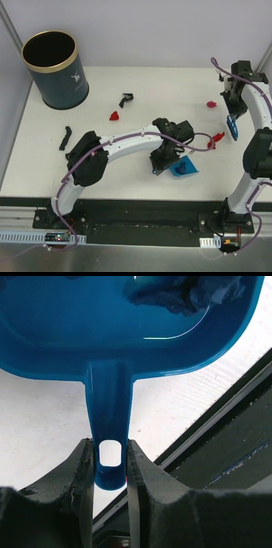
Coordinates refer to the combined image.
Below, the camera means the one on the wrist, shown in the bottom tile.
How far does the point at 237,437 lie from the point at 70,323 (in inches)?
8.13

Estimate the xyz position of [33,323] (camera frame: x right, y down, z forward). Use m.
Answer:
(-0.048, -0.041, 0.112)

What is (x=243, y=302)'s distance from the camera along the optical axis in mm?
101

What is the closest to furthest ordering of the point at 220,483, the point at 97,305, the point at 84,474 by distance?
the point at 84,474, the point at 97,305, the point at 220,483

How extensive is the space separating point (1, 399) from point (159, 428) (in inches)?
5.15

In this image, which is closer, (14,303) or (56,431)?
(14,303)

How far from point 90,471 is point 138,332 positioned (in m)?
0.071

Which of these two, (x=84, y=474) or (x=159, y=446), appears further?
(x=159, y=446)

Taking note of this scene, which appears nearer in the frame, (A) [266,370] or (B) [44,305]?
(B) [44,305]

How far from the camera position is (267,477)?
1.077 feet

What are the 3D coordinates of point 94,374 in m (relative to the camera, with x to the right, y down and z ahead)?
(-0.017, -0.015, 0.102)

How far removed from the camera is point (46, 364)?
104 millimetres

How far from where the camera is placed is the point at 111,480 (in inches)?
5.38

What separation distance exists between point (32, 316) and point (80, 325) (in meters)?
0.023

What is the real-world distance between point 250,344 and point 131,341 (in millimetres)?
97

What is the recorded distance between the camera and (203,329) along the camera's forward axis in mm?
118

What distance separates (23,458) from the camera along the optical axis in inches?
8.70

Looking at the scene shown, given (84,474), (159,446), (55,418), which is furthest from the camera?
(159,446)

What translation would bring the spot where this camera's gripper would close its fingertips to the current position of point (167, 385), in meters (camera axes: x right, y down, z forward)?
(0.036, -0.041, 0.038)

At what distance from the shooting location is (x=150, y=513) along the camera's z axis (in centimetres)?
6.4

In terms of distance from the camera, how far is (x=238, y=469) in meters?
0.300

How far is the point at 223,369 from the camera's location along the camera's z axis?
185 millimetres

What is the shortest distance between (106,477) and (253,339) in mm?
133

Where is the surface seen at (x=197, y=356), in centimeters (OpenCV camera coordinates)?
(2.8, -2.5, 11.2)

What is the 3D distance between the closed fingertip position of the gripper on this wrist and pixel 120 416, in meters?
0.036

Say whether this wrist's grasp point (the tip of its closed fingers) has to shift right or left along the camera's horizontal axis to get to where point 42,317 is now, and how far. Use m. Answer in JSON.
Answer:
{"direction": "left", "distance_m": 0.032}

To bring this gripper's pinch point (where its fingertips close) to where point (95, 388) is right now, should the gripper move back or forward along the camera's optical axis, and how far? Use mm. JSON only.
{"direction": "back", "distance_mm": 43}
